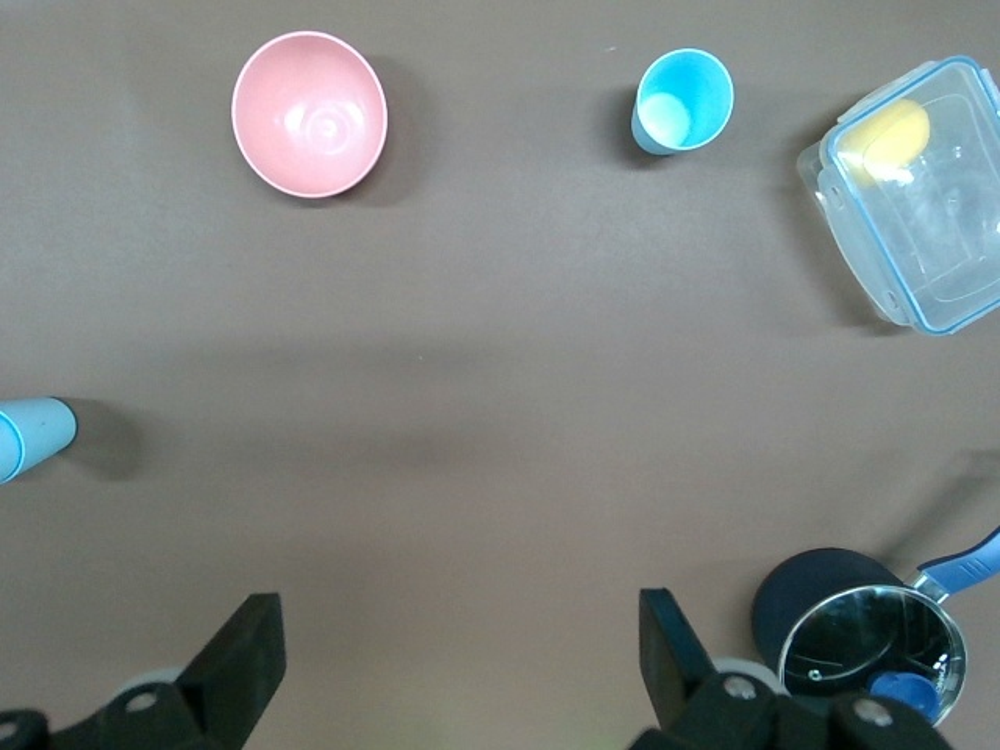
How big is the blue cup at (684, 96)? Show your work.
Actual size ~ 9.5 cm
Endpoints: (674, 151), (694, 49)
Apparent size = sqrt((694 - 674)**2 + (151 - 49)**2) = 104 px
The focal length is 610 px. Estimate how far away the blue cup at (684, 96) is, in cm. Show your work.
Distance = focal length * actual size / apparent size = 610 * 9.5 / 104 = 55.7 cm
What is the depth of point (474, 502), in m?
0.628
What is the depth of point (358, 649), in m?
0.663
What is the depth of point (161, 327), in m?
0.604
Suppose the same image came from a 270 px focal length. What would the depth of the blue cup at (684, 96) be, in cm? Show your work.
Distance = focal length * actual size / apparent size = 270 * 9.5 / 104 = 24.7 cm
